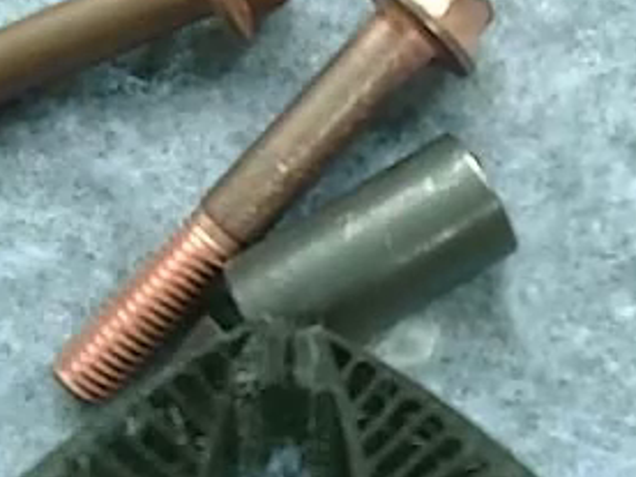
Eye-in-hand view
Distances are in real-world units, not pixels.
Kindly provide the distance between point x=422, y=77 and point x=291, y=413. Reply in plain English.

Measured in 3D, the distance from point x=422, y=77 to point x=291, y=413 is 5.2 cm.

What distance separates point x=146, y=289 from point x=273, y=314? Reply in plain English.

Going straight from point x=146, y=289 to point x=273, y=314 covers 2.0 cm.

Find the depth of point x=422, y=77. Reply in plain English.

In camera coordinates, point x=422, y=77 has a depth of 14.2 cm.

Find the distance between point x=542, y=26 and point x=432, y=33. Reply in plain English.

The actual distance between point x=542, y=26 and point x=432, y=33 is close to 2.3 cm.

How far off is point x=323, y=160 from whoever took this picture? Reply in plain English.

The distance from the camera to point x=323, y=160 is 13.6 cm.

